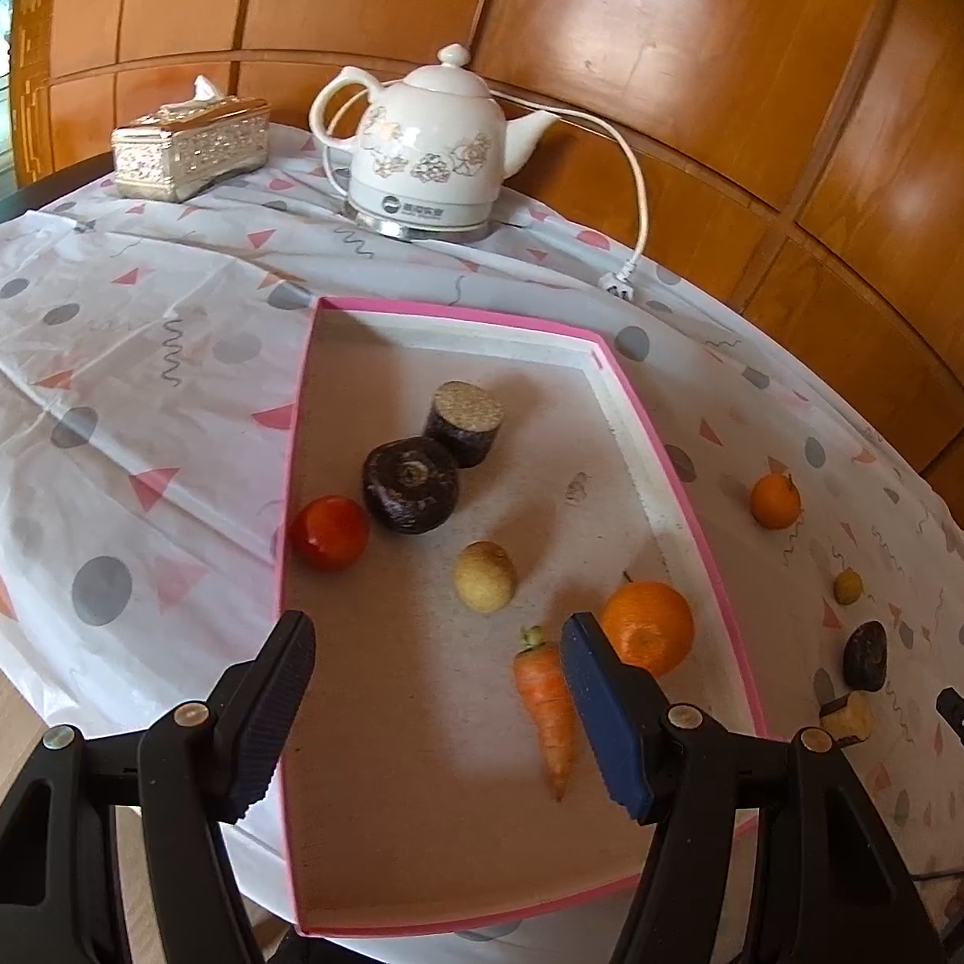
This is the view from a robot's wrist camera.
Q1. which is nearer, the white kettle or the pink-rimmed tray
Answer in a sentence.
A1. The closer one is the pink-rimmed tray.

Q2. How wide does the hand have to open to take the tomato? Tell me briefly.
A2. Around 2.9 cm, I'd say.

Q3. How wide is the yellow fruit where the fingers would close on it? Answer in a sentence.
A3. It's about 2.4 cm across.

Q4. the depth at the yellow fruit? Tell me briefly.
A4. Roughly 17.7 cm from the viewpoint.

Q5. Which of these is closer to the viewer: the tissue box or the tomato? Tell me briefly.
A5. The tomato, I think.

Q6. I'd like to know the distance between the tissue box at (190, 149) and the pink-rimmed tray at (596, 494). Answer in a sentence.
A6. That's roughly 51.1 cm.

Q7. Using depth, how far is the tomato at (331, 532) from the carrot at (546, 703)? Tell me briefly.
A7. Looks like 10.0 cm.

